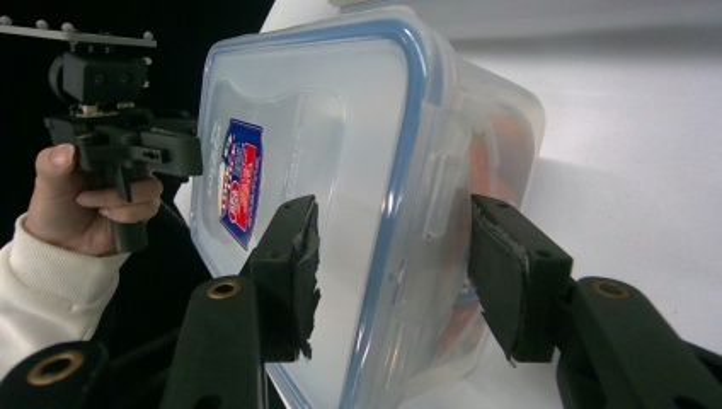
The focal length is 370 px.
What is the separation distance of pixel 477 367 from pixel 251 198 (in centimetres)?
13.3

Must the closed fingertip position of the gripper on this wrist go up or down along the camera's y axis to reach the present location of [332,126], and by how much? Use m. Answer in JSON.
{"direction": "up", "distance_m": 0.030}

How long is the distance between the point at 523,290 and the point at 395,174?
0.116 feet

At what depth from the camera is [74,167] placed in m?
0.259

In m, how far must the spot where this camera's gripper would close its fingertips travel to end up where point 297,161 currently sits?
0.057

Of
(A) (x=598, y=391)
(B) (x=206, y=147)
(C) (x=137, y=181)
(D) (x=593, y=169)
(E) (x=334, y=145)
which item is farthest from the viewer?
(C) (x=137, y=181)

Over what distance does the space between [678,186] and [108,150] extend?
28.0 centimetres

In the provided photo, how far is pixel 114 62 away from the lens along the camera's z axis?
270 mm

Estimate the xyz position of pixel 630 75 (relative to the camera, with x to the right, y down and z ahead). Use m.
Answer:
(0.105, -0.050, 0.142)

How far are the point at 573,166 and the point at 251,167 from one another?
0.491ft

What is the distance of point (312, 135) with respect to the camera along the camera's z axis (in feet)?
0.437

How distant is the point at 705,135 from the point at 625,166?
0.075 feet

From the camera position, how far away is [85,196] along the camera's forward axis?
11.28 inches

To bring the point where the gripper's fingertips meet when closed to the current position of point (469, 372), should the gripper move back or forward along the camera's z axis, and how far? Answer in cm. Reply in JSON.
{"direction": "forward", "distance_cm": 3.6}

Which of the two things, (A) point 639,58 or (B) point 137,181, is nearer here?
(A) point 639,58

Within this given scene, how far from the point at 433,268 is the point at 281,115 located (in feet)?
0.341

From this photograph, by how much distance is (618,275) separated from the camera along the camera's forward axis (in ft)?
0.407

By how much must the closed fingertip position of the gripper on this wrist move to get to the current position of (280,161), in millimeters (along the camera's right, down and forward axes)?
(-45, -26, 55)

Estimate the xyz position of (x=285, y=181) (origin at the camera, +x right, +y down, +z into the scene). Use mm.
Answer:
(-33, -10, 163)

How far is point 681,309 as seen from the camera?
0.110 metres

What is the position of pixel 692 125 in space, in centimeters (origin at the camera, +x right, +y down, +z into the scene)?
(11.1, -2.6, 12.3)

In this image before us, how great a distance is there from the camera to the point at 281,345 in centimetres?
7.2

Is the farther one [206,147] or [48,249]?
[48,249]

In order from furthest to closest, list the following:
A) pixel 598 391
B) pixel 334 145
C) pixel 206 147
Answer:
pixel 206 147
pixel 334 145
pixel 598 391

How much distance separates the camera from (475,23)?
210mm

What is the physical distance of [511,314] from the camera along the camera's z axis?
0.247 feet

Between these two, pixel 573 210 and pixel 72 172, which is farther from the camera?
pixel 72 172
